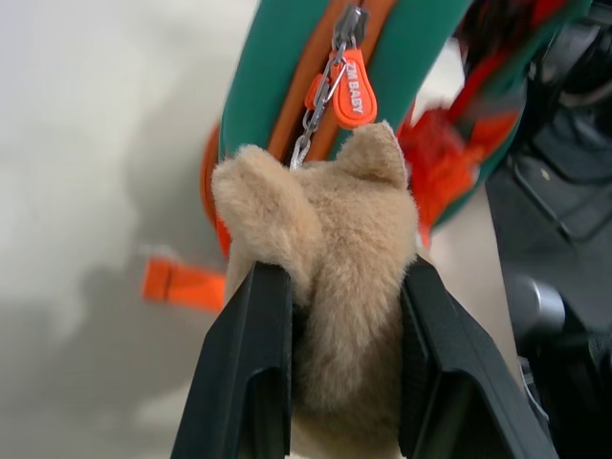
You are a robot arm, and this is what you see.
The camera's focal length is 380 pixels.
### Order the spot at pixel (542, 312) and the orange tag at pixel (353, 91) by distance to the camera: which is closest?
orange tag at pixel (353, 91)

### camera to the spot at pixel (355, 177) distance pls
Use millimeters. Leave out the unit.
88

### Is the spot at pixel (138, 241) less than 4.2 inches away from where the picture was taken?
No.

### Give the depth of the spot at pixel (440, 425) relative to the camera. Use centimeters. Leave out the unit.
6.0

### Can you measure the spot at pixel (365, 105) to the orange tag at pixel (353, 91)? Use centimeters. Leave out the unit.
0.7

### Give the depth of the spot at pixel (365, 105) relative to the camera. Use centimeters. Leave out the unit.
12.7

